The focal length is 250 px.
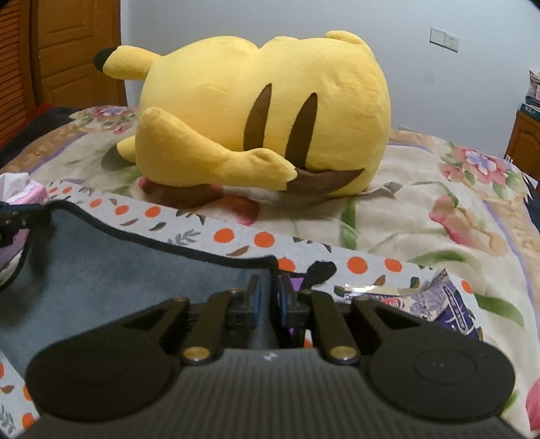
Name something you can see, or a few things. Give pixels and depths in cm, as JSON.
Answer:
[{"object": "bed", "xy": [422, 209], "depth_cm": 33.9}]

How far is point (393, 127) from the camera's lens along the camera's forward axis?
1203 millimetres

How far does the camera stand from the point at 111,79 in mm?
1247

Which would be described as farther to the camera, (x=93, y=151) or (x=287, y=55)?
(x=93, y=151)

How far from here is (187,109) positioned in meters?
0.28

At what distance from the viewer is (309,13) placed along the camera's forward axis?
93.9 centimetres

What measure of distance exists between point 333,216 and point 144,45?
1.73m

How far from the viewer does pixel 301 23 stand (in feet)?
3.23

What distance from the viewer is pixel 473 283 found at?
0.724ft

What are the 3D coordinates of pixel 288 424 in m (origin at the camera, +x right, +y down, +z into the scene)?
(0.003, 0.037, 0.034)

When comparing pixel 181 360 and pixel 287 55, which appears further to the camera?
pixel 287 55

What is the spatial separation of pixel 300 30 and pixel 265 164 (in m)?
1.20

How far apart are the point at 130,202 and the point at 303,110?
248 millimetres

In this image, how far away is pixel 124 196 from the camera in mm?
308

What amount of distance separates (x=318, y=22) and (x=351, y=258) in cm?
128.4

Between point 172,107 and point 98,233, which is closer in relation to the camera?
point 98,233

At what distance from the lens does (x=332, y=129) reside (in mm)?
259

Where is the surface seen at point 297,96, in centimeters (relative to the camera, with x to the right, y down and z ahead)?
(3.0, -14.3, 26.1)
